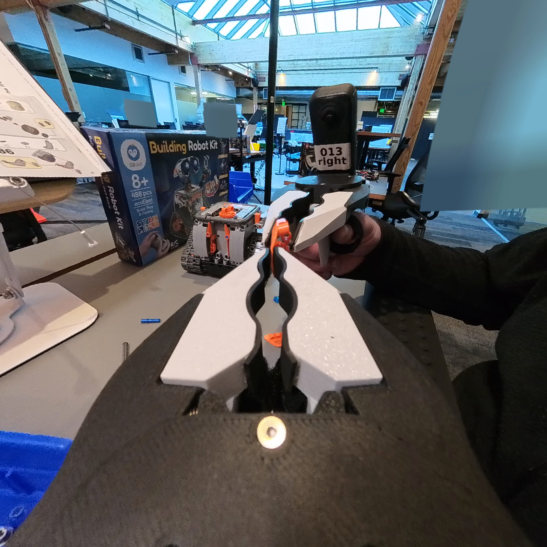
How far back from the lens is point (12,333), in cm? 28.6 cm
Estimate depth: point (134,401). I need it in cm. 5.8 cm
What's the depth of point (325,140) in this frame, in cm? 24.5 cm
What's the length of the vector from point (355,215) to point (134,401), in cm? 23.4 cm
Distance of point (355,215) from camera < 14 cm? No
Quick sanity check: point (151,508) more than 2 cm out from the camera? Yes
